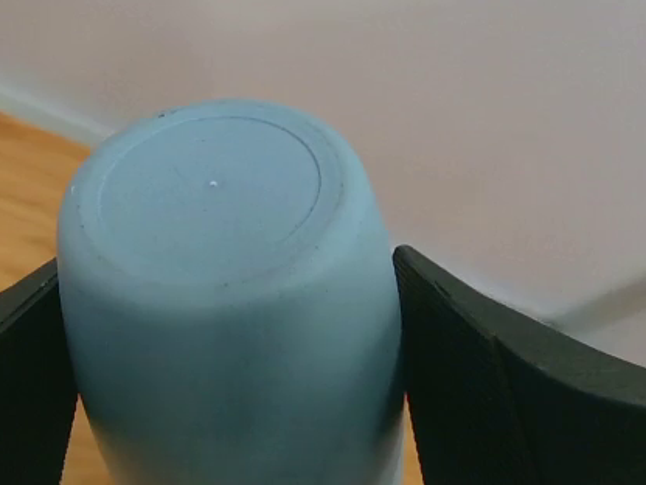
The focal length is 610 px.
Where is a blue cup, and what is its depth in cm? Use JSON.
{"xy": [230, 293], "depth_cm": 9.1}
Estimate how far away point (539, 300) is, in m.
0.930
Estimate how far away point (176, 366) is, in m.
0.094
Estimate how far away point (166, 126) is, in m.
0.119
